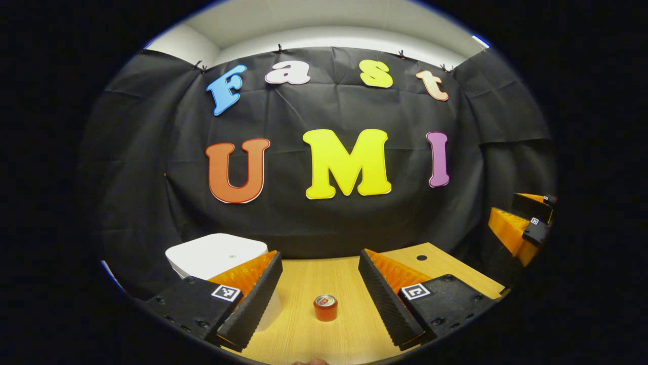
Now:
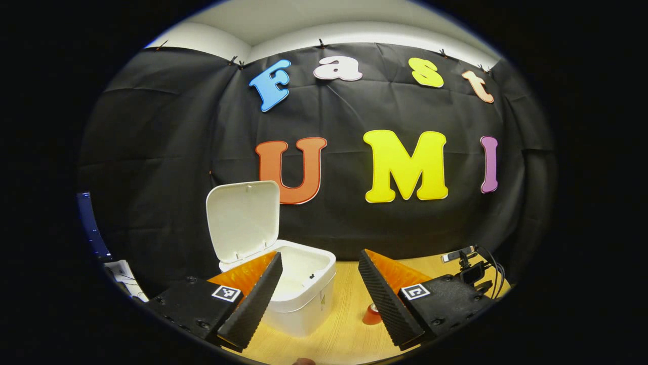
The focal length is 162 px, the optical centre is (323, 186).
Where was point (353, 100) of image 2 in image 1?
[297, 102]
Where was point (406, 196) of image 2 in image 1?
[346, 192]
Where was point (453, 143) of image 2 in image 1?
[397, 140]
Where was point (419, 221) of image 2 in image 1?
[363, 216]
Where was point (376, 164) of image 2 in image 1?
[315, 162]
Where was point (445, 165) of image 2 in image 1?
[386, 160]
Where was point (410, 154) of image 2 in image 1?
[349, 151]
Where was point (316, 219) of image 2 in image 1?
[260, 217]
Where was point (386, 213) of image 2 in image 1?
[328, 209]
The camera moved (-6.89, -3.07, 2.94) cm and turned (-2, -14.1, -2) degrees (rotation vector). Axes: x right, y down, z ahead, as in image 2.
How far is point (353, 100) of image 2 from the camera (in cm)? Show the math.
Match in image 1: (297, 102)
Lens distortion: too large to triangulate
Depth by eye ≈ 56.1 cm
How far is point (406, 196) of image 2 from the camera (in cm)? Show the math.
Match in image 1: (346, 192)
Lens distortion: too large to triangulate
Depth by eye ≈ 51.9 cm
